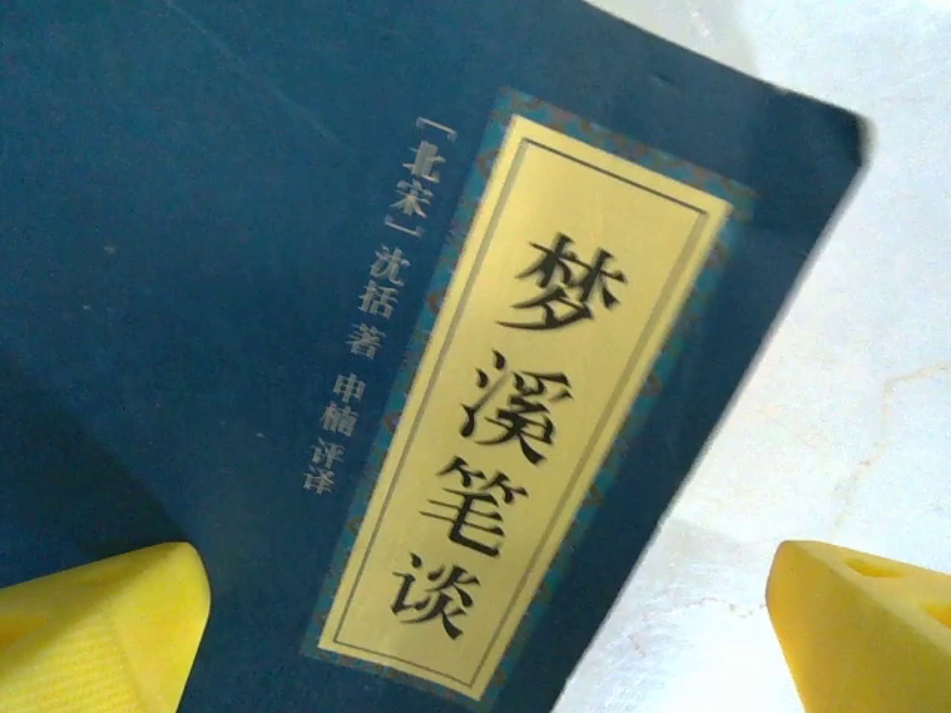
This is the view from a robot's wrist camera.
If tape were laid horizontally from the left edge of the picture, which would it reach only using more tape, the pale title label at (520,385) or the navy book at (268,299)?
the pale title label
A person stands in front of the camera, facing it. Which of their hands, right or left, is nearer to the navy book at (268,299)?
right
